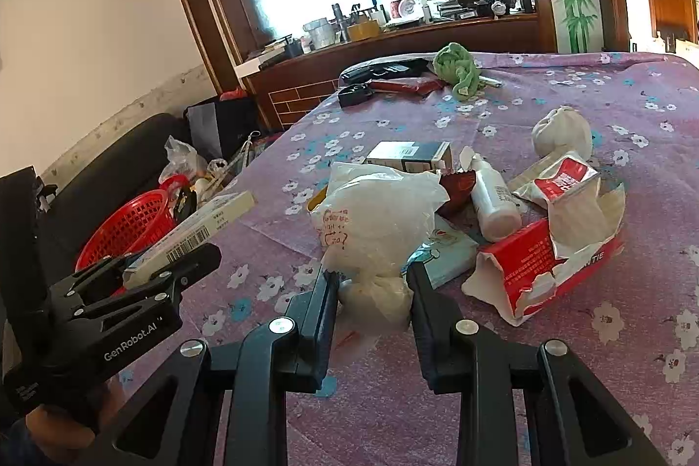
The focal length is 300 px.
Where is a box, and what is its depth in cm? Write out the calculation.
Pixel: (409, 157)
Endpoints: (367, 157), (451, 157)
Size in the image = 451 − 367 = 84 px
Real size ≈ 7.9 cm
Distance from the camera = focal length × real size ÷ size in the image = 300 × 7.9 ÷ 84 = 28.2 cm
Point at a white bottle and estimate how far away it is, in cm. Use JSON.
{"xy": [498, 214], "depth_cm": 18.7}
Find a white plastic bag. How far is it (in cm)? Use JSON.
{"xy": [184, 159], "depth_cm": 102.5}
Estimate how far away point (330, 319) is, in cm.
8.8
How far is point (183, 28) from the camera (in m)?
1.25
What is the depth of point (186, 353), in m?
0.06
